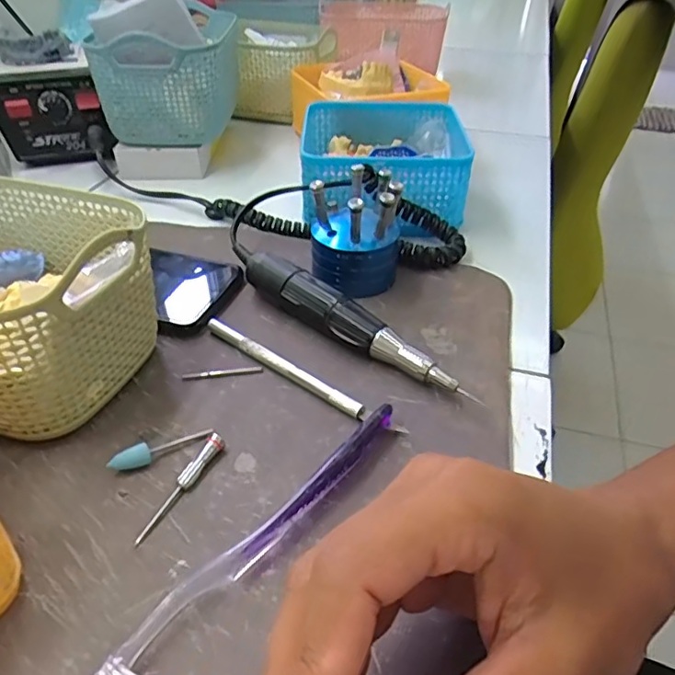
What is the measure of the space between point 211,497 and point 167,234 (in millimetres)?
256

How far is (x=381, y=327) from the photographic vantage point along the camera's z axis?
32.2 cm

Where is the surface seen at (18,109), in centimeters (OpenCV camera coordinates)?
(-28.4, -20.3, 50.6)

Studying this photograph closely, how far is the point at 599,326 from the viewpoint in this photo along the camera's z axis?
1548mm

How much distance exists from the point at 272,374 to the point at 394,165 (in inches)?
7.59

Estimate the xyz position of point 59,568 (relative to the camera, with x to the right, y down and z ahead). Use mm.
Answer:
(-112, 93, 228)

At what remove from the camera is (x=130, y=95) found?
0.48 meters

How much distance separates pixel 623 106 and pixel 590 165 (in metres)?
0.13

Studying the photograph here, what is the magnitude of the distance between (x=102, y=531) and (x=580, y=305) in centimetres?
139.4

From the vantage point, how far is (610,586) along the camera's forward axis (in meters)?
0.16

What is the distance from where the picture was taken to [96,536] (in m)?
0.24

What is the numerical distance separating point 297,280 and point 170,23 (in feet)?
0.96

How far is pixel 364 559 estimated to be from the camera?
0.14 metres

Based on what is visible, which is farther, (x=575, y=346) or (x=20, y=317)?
(x=575, y=346)

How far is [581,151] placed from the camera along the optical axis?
2.925 ft

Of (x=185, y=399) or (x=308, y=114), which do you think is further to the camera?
(x=308, y=114)

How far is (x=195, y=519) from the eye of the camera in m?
0.25

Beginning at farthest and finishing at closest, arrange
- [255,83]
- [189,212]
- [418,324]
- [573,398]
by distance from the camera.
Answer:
[573,398], [255,83], [189,212], [418,324]

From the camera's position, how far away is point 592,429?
1553mm

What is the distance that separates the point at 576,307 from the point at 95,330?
4.532ft

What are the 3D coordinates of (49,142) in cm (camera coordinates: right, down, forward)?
(-27.1, -18.4, 53.4)

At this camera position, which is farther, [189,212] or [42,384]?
[189,212]

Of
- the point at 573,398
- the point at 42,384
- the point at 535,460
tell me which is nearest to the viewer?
the point at 42,384
